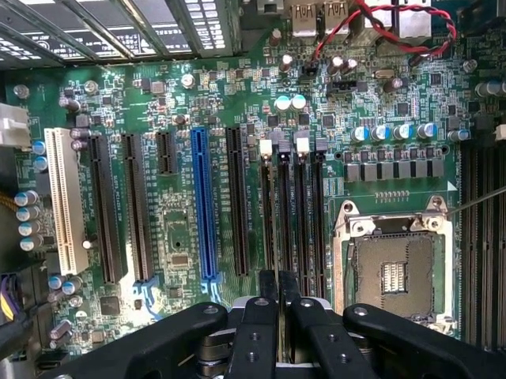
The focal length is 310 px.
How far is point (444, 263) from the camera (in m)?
0.198
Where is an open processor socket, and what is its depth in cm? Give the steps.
Location: (393, 273)
Opposite edges: (333, 267), (452, 264)
Span in the image = sqrt((452 - 333)^2 + (267 - 264)^2) = 119 px
Real span ≈ 7.7 cm
Depth = focal length * real span / span in the image = 310 * 7.7 / 119 = 20.1 cm
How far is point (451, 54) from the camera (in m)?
0.188
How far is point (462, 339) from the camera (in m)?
0.203
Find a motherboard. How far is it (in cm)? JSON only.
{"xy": [182, 230], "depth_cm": 19.6}
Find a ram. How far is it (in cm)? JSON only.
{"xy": [275, 237], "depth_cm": 19.3}
